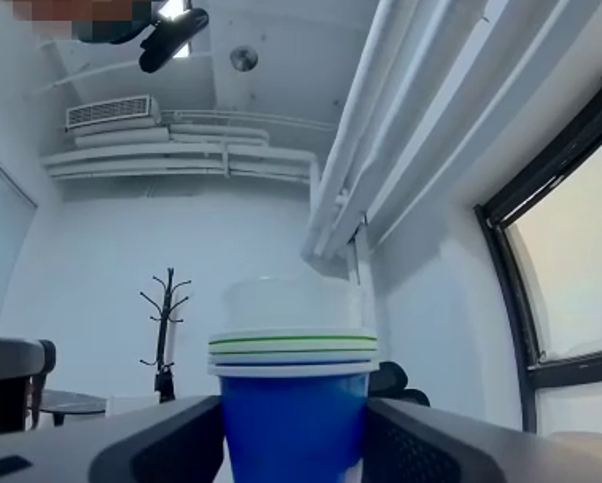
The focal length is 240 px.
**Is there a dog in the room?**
No, there is no dog in view.

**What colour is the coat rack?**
The coat rack is black.

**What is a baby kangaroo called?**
A joey

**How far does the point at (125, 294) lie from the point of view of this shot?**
Estimated at 1.69 m.

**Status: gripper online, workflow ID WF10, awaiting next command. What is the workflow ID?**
The workflow ID is WF10.

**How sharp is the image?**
Somewhat soft and hazy

